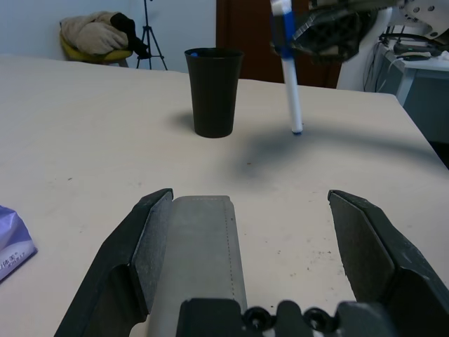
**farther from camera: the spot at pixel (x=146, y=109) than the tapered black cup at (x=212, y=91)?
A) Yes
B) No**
A

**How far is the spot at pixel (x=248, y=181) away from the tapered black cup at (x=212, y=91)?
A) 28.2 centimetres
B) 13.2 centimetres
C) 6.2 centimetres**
B

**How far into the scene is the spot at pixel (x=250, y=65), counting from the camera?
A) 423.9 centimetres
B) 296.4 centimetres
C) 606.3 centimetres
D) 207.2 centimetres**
D

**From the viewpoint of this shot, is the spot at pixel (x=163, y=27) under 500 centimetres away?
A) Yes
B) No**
A

